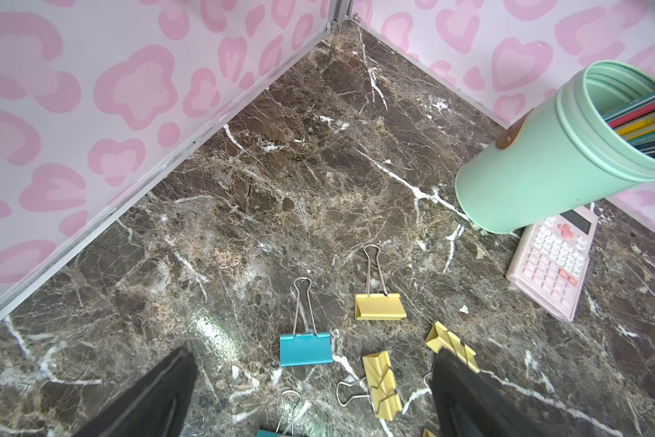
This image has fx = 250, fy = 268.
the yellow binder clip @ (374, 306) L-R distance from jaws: right 6.8 centimetres
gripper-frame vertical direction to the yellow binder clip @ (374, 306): down
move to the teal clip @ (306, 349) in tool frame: left 0.5 centimetres, down 12.4 centimetres and forward 9.9 centimetres
